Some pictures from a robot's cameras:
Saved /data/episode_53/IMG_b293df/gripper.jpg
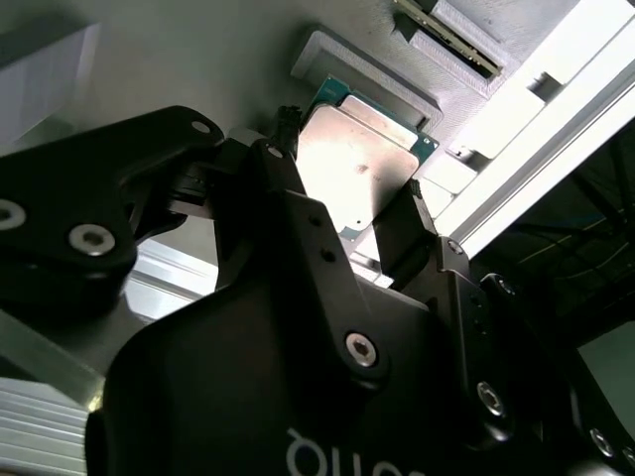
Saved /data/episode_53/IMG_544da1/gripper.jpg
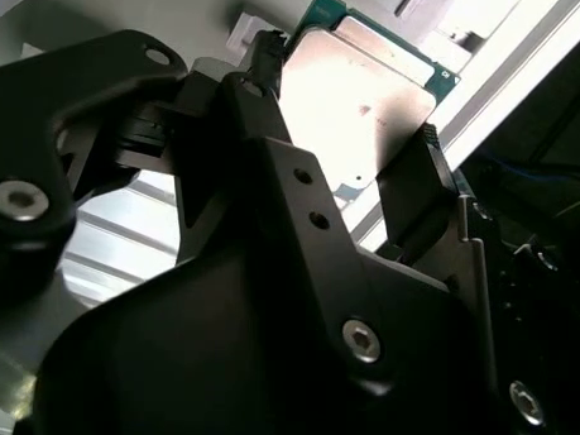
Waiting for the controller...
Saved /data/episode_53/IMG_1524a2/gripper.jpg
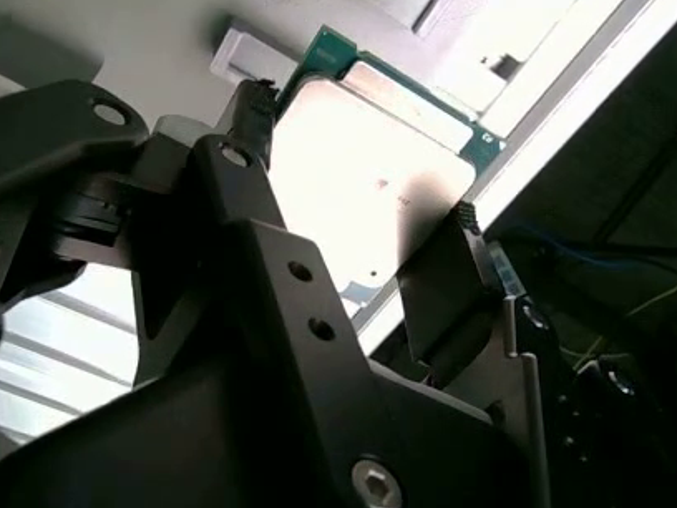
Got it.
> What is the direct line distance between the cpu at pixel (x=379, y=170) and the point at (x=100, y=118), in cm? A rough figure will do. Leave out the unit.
6
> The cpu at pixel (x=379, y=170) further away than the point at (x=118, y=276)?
no
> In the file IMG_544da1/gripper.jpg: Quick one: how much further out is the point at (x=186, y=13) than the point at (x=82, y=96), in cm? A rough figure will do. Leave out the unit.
12
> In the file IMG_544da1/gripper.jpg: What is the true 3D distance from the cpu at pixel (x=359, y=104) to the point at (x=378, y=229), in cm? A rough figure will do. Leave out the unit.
17
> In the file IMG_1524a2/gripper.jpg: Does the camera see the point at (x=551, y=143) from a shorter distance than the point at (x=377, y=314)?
yes
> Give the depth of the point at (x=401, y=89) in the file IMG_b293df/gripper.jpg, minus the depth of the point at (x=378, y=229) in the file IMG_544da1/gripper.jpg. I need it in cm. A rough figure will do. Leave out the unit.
-16
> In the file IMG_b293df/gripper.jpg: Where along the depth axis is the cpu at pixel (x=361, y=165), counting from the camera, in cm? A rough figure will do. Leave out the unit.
14
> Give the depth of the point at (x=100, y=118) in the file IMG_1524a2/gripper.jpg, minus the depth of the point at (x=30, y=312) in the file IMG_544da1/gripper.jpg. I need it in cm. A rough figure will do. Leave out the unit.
4
